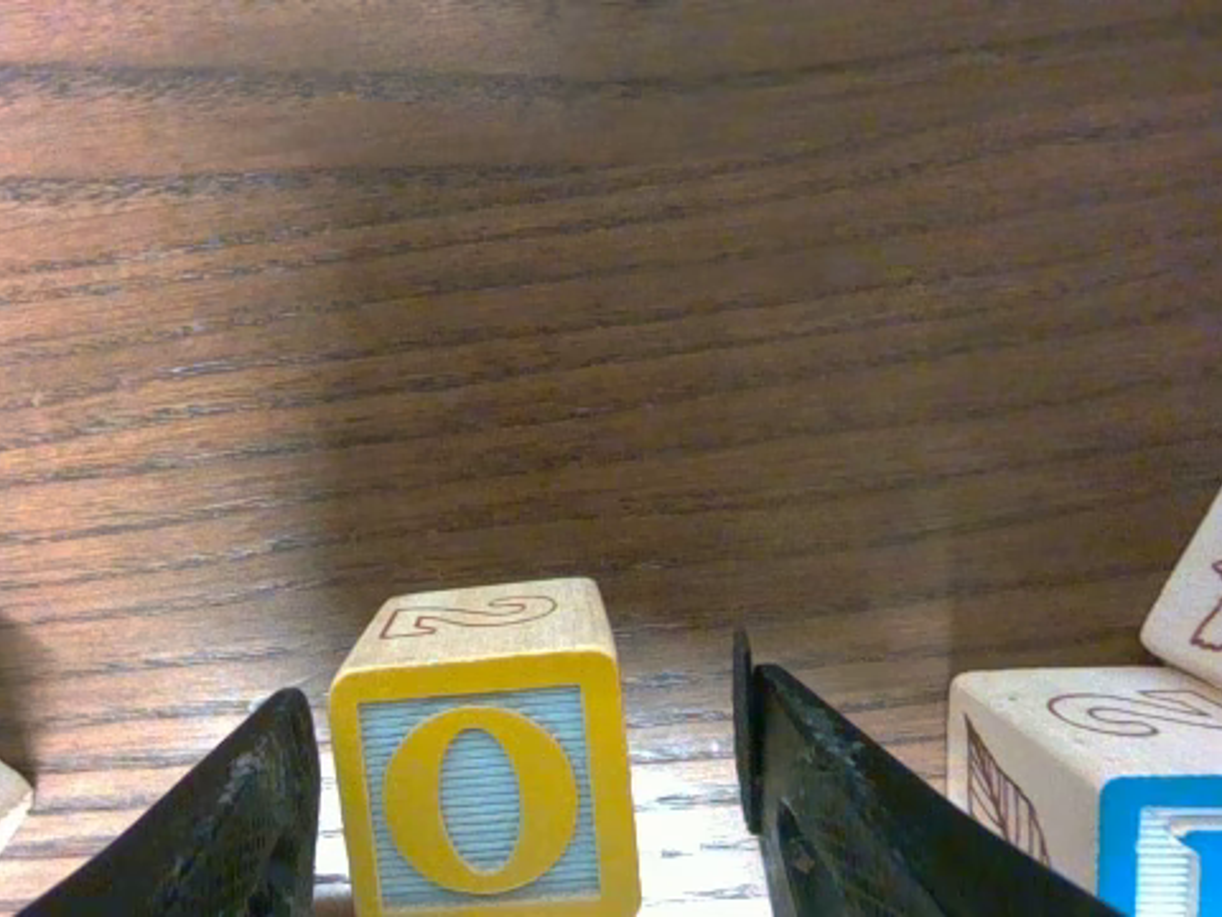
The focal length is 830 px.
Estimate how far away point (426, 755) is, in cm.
8.3
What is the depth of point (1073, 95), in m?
0.106
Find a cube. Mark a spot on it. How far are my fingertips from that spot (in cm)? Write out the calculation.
Where the fingertips would meet: at (509, 758), depth ≈ 9.5 cm
Cube: at (477, 686), depth ≈ 8.2 cm
Forward = object depth - fingertip depth = 8.2 - 9.5 = -1.3 cm
Right of the fingertips ≈ -0.3 cm
Down from the fingertips ≈ -1.2 cm
Straight-line distance = √(forward² + right² + down²) = √((-1.3)² + (-0.3)² + (-1.2)²) = 1.8 cm
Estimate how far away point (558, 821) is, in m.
0.083
